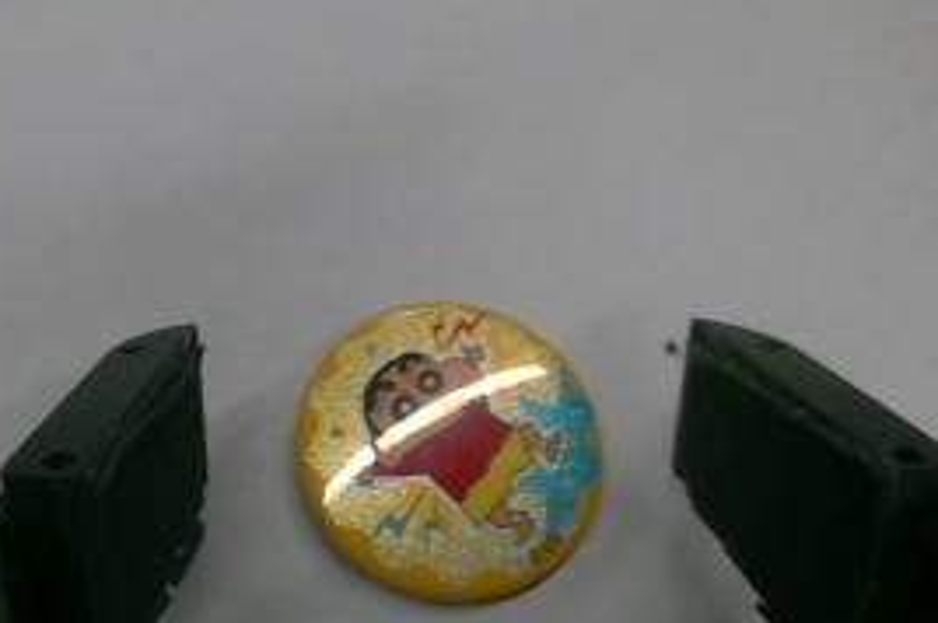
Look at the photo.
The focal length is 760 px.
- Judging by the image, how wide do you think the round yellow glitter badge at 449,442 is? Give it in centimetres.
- approximately 4.2 cm
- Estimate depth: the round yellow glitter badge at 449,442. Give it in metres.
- approximately 0.105 m
